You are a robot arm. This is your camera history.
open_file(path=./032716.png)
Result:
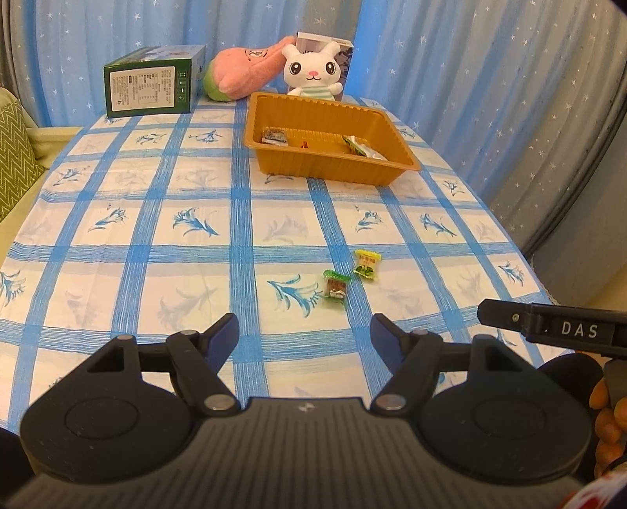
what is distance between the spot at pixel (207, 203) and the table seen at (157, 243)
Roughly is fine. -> Estimated: 9 cm.
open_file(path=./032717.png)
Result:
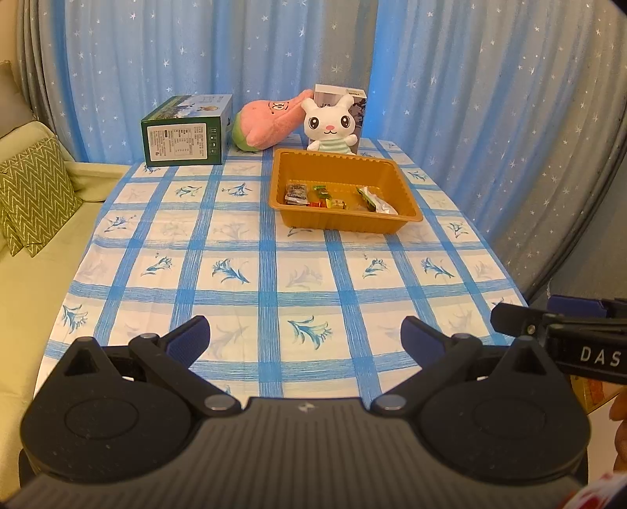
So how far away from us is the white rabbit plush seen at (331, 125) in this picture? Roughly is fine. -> The camera is 64 cm from the white rabbit plush seen at (331, 125).
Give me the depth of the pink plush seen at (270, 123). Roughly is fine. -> That's 69 cm.
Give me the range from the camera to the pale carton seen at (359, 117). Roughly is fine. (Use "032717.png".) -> Its depth is about 70 cm.
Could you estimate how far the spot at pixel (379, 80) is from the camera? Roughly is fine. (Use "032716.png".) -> Close to 81 cm.
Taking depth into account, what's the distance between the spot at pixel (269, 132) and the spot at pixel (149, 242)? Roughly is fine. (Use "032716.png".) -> ~27 cm
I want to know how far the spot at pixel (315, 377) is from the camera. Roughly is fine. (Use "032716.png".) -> It's about 24 cm away.
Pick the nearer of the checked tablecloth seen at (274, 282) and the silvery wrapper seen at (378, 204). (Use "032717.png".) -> That's the checked tablecloth.
